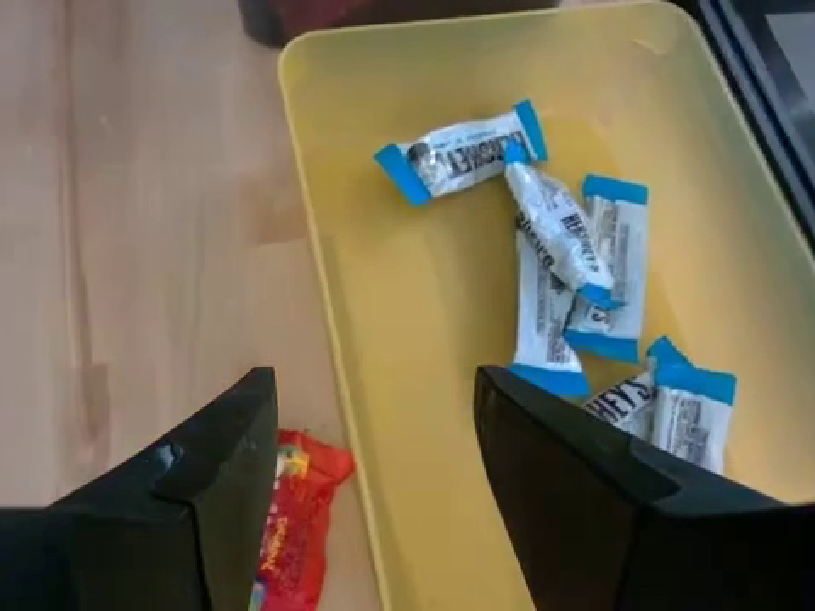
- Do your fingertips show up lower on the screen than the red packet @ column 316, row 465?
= No.
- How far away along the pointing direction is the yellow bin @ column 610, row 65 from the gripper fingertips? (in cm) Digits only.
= 19.9
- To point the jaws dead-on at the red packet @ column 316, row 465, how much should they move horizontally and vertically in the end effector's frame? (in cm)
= left 1.9, down 8.4
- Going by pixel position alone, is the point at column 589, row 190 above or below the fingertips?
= Above.
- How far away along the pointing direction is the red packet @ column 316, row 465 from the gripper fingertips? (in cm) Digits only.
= 8.9
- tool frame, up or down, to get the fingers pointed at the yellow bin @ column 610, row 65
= up
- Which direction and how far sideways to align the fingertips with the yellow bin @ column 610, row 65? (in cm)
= right 12.3
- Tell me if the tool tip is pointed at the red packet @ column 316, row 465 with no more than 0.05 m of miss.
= No.
